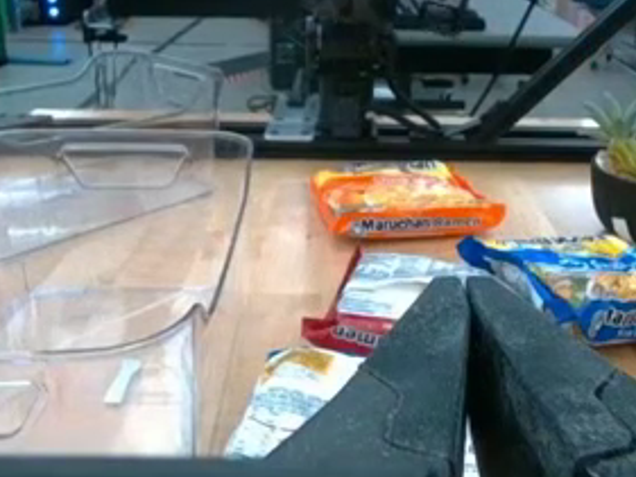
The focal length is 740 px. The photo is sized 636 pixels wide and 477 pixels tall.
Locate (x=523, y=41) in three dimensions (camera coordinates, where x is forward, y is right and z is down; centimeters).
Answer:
(107.3, 31.3, -30.0)

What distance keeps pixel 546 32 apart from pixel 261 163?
589 mm

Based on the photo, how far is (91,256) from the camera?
0.552 metres

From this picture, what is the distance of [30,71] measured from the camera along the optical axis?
465.8cm

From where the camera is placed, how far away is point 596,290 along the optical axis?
0.397 meters

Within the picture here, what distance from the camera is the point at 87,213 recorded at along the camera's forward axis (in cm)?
62.5

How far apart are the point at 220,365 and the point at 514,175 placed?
15.52 inches

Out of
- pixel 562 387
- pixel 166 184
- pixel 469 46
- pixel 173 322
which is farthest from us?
pixel 469 46

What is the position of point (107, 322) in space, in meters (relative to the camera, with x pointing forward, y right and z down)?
(0.469, -0.127, 0.050)

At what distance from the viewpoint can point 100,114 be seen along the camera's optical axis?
845 mm

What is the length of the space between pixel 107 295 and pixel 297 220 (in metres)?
0.169

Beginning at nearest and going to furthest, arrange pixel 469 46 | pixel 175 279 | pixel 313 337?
pixel 313 337, pixel 175 279, pixel 469 46

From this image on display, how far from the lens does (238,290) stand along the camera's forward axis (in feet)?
1.645

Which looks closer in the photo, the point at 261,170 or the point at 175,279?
the point at 175,279

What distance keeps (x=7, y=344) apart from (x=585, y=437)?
1.435ft

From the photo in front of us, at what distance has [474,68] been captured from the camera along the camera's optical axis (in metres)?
1.091

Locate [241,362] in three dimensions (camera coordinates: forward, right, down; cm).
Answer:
(42.5, -4.2, 6.9)

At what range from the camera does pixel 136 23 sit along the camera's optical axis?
46.10 inches

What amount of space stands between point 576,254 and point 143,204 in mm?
365

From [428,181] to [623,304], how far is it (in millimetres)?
240

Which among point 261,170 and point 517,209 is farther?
point 261,170

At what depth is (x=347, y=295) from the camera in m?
0.427

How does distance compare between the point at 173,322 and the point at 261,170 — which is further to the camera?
the point at 261,170
